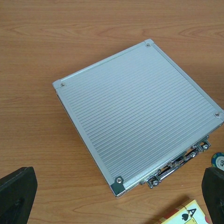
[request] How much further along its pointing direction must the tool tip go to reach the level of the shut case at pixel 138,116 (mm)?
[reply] To be level with the shut case at pixel 138,116, the gripper must still advance 175 millimeters.
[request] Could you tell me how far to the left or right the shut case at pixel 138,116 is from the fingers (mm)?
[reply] The left/right gap between the gripper fingers and the shut case at pixel 138,116 measures 29 millimeters right.
